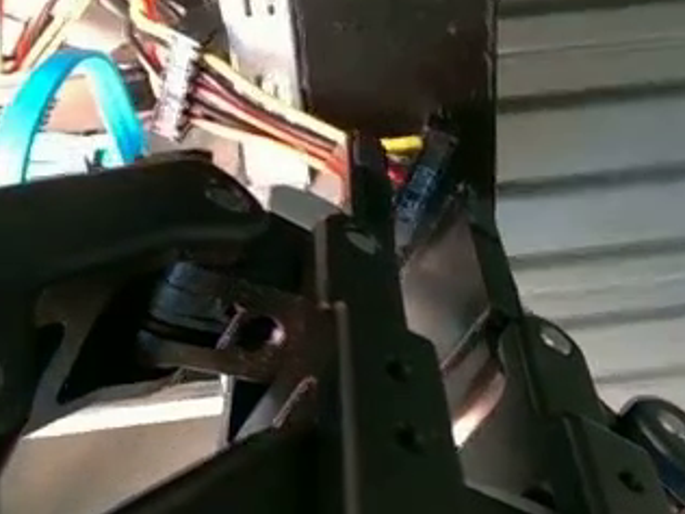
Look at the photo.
[request] Tell me the distance from the camera to the spot at x=261, y=222. Roughly is fine.
[reply] Around 12cm.
[request] Tell me the distance from the camera to the spot at x=306, y=313. Roughly is fine.
[reply] Around 11cm.
[request] Tell me the distance from the camera to the spot at x=517, y=202. Roughly is fine.
[reply] Around 38cm.
[request] Tell me the distance from the camera to the spot at x=623, y=16. Roughly is fine.
[reply] Around 34cm.
